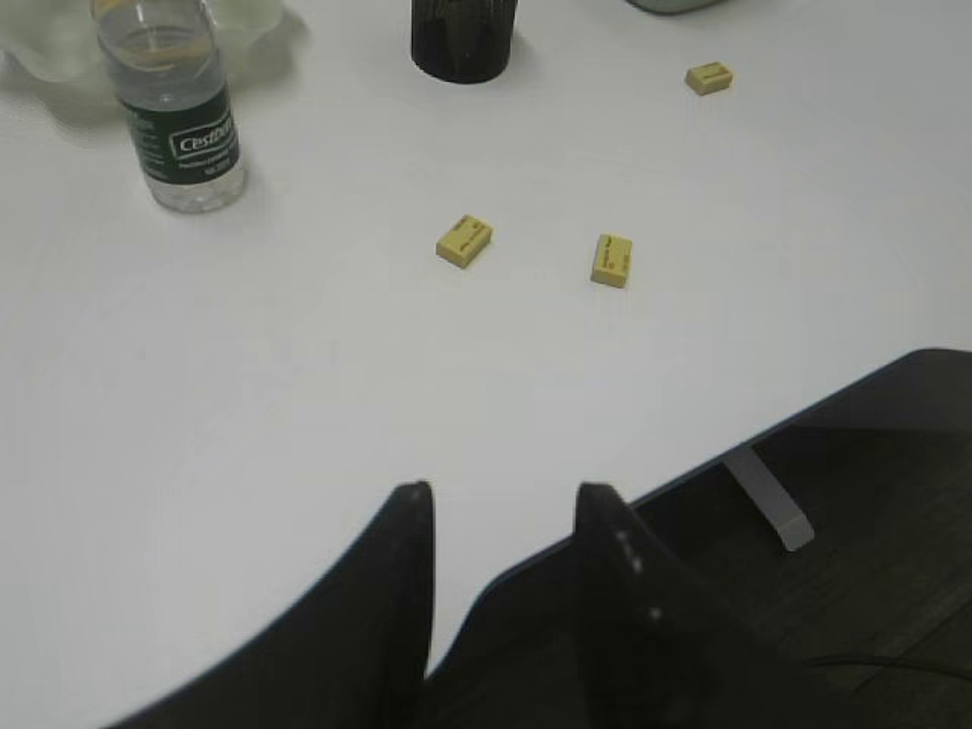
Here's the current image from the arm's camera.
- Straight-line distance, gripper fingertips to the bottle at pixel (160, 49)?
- Approximately 35.5 cm.
